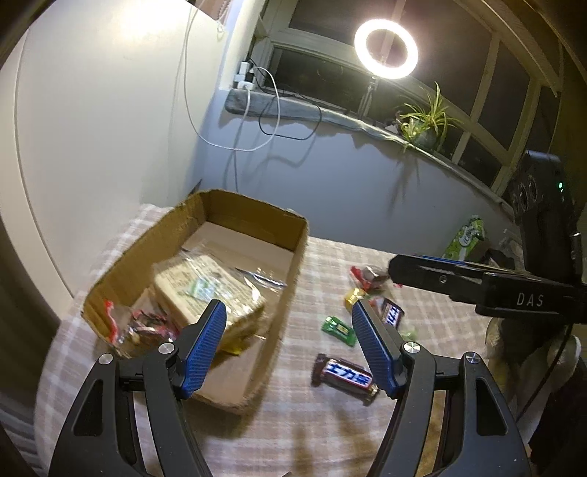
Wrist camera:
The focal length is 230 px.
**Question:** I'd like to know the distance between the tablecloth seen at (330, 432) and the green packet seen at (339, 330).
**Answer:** 12.7 cm

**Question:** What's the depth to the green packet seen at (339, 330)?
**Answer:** 25.7 cm

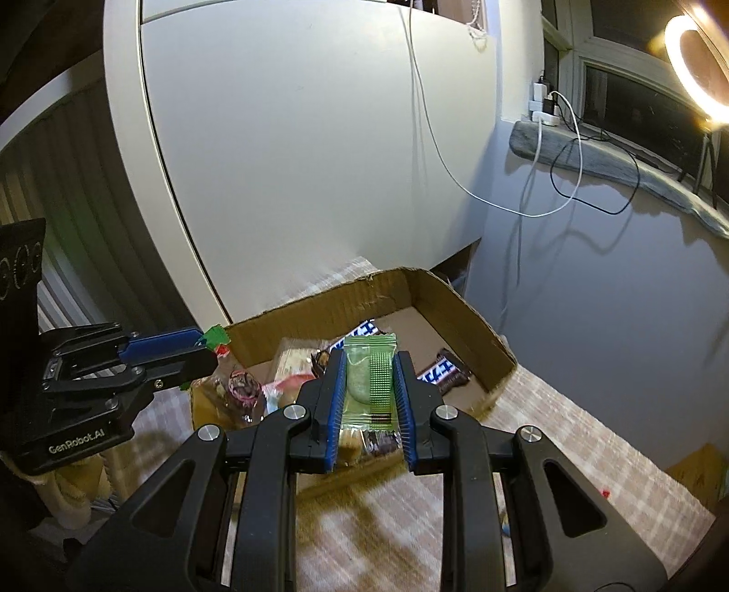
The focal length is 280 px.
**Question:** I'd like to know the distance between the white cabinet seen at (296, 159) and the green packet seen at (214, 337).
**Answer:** 24.1 cm

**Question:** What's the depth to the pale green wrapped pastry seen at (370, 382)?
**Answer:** 12.4 cm

